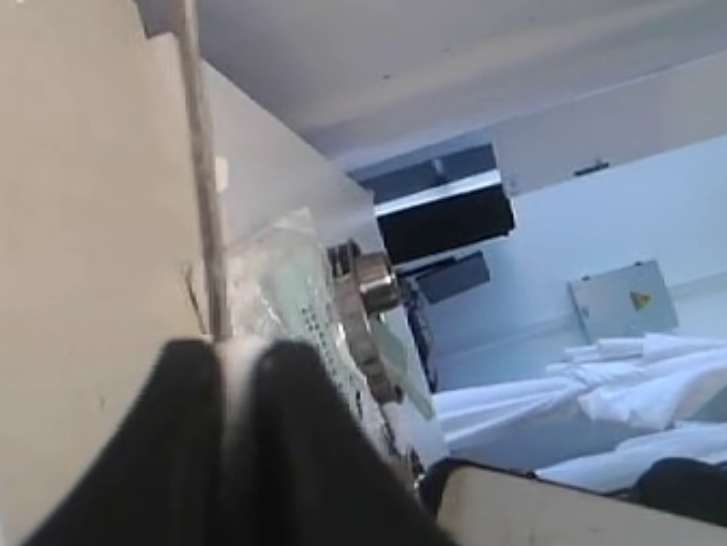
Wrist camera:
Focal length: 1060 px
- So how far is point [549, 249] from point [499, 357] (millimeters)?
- Straight line: 680 mm.
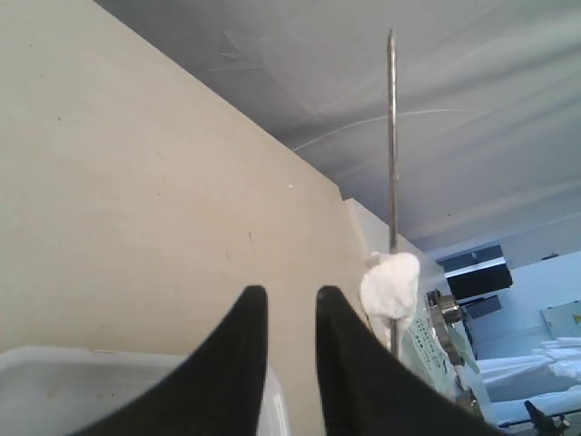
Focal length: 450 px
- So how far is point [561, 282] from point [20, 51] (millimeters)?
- Straight line: 6355 mm.
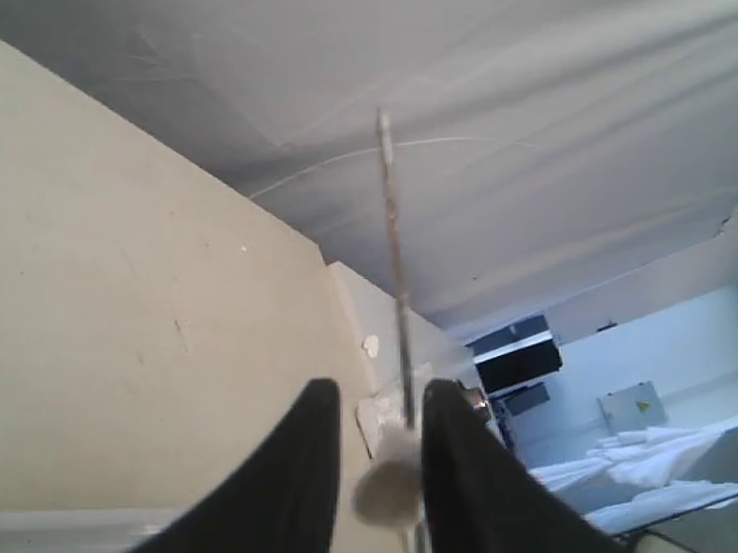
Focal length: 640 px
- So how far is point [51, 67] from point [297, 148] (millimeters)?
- Straight line: 319 mm.
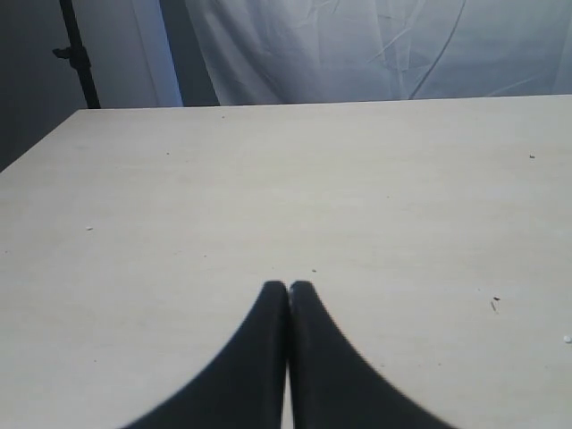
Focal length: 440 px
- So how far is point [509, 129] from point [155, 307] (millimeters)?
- Straight line: 481 mm.
